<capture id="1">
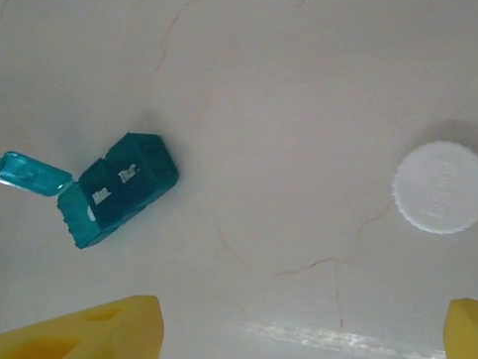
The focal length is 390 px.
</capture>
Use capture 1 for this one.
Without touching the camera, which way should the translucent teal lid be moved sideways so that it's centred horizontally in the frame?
Right
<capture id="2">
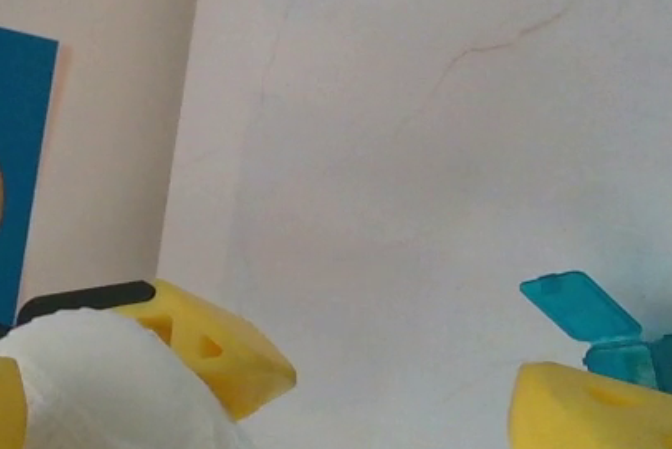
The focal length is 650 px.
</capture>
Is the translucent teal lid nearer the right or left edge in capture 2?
Right
